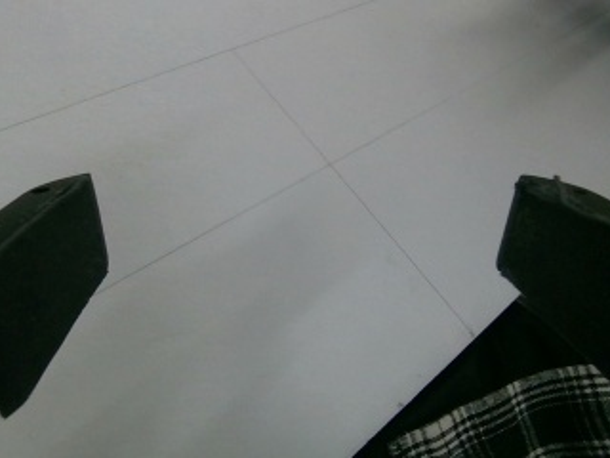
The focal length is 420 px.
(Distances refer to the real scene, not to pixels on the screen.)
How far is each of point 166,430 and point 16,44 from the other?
20.4 centimetres

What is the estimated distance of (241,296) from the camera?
6.88 inches

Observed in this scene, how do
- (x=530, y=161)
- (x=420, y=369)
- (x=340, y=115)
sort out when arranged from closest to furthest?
(x=420, y=369) < (x=340, y=115) < (x=530, y=161)

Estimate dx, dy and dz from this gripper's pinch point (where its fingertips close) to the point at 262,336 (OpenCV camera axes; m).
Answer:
(-0.015, 0.049, 0.062)

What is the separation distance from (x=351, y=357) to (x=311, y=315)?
0.024 meters

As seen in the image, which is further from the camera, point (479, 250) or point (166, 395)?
point (479, 250)

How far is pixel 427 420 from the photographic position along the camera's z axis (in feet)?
0.570

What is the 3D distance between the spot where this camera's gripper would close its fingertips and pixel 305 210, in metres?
0.095

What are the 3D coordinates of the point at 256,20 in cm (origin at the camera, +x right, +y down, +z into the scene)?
(-3.1, -13.0, 25.5)

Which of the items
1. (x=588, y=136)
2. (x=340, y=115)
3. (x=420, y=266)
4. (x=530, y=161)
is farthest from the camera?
(x=588, y=136)

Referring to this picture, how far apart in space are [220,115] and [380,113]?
0.306ft

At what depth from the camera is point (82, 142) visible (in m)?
0.188

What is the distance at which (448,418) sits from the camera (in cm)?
17.7

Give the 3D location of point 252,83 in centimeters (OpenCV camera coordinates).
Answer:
(-3.0, -8.2, 23.1)

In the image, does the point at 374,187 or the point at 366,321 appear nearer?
the point at 366,321

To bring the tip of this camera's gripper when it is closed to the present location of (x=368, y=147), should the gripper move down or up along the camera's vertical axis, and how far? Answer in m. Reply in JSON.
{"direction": "up", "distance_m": 0.040}

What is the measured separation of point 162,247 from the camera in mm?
175

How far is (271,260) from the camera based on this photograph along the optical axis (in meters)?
0.186

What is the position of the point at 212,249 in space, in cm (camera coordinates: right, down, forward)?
(-4.1, 0.9, 18.1)

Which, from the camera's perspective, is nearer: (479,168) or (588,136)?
(479,168)

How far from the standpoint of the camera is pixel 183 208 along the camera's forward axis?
0.186 meters

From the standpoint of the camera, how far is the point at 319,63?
25.1 centimetres

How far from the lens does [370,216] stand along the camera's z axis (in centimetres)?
21.1

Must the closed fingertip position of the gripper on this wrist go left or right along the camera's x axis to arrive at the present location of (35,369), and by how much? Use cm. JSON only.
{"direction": "left", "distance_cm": 4.4}

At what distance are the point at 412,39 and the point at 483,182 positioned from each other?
114 millimetres

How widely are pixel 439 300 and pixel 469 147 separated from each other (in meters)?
0.102
